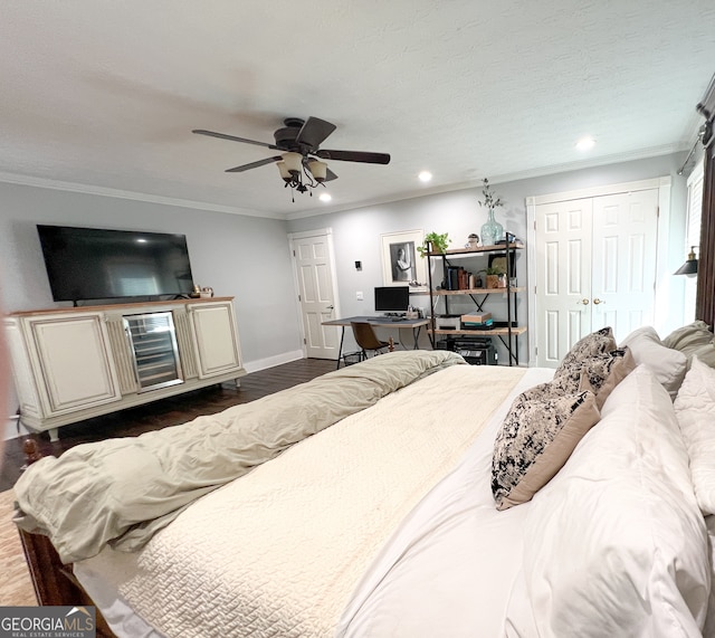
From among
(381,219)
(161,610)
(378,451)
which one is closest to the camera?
(161,610)

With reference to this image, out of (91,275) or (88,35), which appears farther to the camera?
(91,275)

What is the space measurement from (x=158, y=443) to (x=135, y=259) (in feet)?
10.3

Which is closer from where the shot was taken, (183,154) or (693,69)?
(693,69)

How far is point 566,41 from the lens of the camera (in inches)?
72.2

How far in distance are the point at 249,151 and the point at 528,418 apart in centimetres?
280

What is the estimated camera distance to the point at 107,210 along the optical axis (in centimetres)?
386

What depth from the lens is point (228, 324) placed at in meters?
4.55

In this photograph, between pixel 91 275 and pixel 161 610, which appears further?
pixel 91 275

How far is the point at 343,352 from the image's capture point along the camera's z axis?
5688 millimetres

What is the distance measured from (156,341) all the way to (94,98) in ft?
8.10

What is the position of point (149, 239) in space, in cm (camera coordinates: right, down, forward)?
(-228, -87, 402)

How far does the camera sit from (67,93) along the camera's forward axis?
1995mm

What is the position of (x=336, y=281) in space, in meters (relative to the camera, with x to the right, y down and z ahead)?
(-0.32, -0.58, 5.64)

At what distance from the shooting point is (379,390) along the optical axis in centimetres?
210

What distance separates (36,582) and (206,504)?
0.86m

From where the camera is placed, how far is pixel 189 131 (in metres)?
2.55

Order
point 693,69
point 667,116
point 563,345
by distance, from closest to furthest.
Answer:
1. point 693,69
2. point 667,116
3. point 563,345

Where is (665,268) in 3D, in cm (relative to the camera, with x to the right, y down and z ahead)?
(300, -49, 358)

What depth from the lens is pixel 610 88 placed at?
2.29m

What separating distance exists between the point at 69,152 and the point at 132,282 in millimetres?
1395

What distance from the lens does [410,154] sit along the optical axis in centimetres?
332

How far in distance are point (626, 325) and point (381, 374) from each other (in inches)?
122
